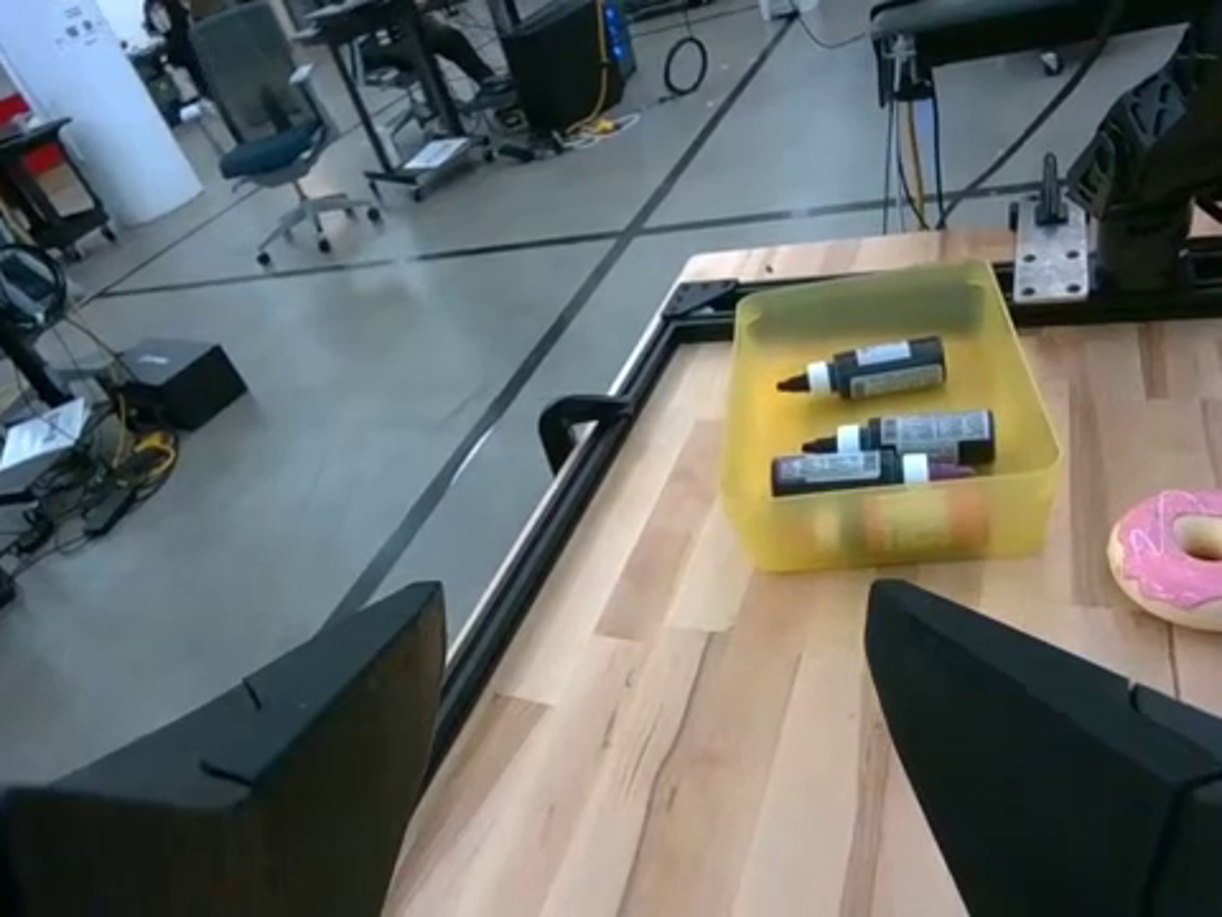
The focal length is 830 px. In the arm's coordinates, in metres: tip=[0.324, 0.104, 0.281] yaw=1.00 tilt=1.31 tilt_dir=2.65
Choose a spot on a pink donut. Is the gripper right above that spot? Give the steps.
Pink donut: pixel (1215, 561)
Spot straight below the gripper: below the picture
Offset right in the picture: about 0.232 m
Offset up in the picture: about 0.229 m
Picture right, in the arm's axes = (cos(yaw), sin(yaw)) = (cos(1.00), sin(1.00)) = (0.540, 0.841)
Picture up, in the arm's axes = (-sin(yaw), cos(yaw)) = (-0.841, 0.540)
Move = offset right * picture right + offset up * picture up = 0.232 * (0.540, 0.841) + 0.229 * (-0.841, 0.540) = (-0.067, 0.319) m
New position = tip + move = (0.324, 0.104) + (-0.067, 0.319) = (0.257, 0.423) m
Distance to move = sqrt((-0.067)^2 + 0.319^2) = 0.326 m
Lined up (within 0.02 m)? 0.326 >= 0.02, so no
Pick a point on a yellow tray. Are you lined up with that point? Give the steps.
Yellow tray: pixel (948, 520)
Spot straight below the gripper: below the picture
Offset right in the picture: about 0.119 m
Offset up in the picture: about 0.281 m
Picture right, in the arm's axes = (cos(yaw), sin(yaw)) = (cos(1.00), sin(1.00)) = (0.540, 0.841)
Picture up, in the arm's axes = (-sin(yaw), cos(yaw)) = (-0.841, 0.540)
Move = offset right * picture right + offset up * picture up = 0.119 * (0.540, 0.841) + 0.281 * (-0.841, 0.540) = (-0.172, 0.252) m
New position = tip + move = (0.324, 0.104) + (-0.172, 0.252) = (0.152, 0.356) m
Distance to move = sqrt((-0.172)^2 + 0.252^2) = 0.305 m
Lined up (within 0.02 m)? 0.305 >= 0.02, so no
